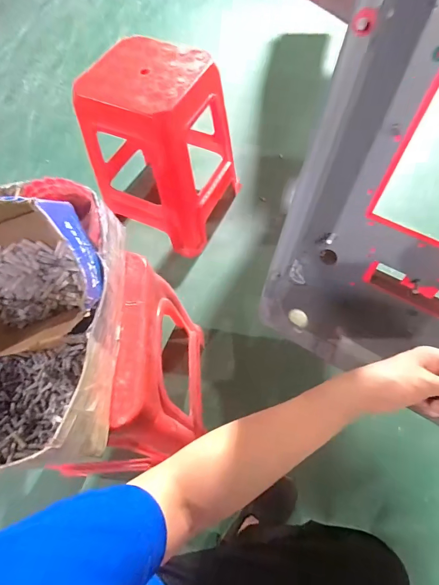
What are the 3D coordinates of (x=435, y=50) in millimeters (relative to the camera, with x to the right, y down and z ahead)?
(193, -216, 296)

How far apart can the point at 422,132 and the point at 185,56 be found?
0.962 metres

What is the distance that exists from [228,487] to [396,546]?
0.720 meters

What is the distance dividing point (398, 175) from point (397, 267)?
1.125 m

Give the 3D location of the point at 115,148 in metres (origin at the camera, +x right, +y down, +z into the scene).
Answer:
(-0.350, -0.482, 1.109)

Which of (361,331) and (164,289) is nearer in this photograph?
(361,331)

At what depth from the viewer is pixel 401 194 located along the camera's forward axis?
1.333 m

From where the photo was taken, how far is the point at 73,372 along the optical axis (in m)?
0.395

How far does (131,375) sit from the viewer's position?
0.480m

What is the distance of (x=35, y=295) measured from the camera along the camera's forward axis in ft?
1.350

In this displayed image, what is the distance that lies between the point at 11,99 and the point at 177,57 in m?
1.148

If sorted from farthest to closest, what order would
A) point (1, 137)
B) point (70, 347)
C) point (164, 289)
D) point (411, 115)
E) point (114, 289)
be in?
1. point (1, 137)
2. point (164, 289)
3. point (114, 289)
4. point (70, 347)
5. point (411, 115)

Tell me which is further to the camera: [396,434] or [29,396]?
[396,434]

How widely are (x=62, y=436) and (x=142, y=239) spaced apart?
2.962ft

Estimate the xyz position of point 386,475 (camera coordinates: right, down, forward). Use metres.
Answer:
(0.413, 0.451, 0.817)

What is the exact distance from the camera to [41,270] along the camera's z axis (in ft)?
1.377

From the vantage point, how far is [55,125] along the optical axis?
1561 mm

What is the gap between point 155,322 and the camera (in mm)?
571

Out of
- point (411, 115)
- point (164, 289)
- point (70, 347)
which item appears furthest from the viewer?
point (164, 289)

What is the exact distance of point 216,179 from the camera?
1094mm

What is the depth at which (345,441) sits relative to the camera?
838mm

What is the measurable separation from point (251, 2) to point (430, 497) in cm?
235.6

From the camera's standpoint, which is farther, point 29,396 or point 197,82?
point 197,82
